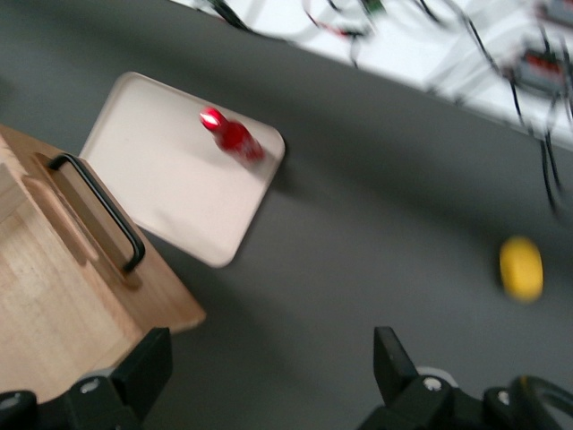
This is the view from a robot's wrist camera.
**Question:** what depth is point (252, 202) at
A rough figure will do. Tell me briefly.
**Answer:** Depth: 63 cm.

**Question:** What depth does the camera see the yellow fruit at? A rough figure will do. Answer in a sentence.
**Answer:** It's about 51 cm away.

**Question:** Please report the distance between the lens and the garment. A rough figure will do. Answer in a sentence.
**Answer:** I don't see the garment anywhere in the frame.

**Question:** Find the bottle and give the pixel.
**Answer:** (231, 134)

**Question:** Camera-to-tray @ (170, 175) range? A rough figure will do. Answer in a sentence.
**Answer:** That's 66 cm.

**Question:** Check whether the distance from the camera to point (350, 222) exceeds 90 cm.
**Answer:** No

